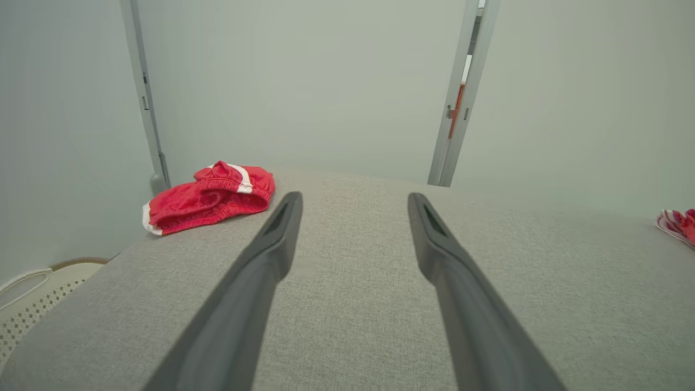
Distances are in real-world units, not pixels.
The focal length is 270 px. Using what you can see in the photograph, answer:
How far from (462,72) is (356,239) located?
0.64 meters

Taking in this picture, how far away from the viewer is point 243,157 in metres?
0.96

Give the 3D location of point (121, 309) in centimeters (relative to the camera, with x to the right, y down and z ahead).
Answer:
(-22.2, 12.2, 25.0)

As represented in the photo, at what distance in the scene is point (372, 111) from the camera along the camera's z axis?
2.704 feet

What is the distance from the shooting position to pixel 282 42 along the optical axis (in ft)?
2.57

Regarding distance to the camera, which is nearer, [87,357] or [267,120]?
[87,357]

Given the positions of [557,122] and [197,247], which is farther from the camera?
[557,122]

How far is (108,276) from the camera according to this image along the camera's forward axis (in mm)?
294

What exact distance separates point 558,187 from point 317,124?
0.80 m

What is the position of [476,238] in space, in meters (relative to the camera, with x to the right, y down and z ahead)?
(0.187, 0.075, 0.377)

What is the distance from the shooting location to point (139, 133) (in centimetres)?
71.1

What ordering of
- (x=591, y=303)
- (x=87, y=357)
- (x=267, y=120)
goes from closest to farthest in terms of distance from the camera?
(x=87, y=357)
(x=591, y=303)
(x=267, y=120)

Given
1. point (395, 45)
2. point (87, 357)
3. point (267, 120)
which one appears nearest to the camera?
point (87, 357)

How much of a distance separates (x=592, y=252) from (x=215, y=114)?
1029 mm

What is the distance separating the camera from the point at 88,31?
54.1cm

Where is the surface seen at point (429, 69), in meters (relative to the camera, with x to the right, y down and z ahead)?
(0.240, -0.336, 0.754)

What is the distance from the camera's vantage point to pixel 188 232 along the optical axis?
36.0 cm

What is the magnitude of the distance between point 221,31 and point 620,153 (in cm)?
126.0

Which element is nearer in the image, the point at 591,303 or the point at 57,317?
the point at 57,317

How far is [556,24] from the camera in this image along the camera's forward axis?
66.2 cm

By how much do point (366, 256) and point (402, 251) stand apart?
0.05 meters

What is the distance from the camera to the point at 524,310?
0.892ft

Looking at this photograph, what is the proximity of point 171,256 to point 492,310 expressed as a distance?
359 millimetres
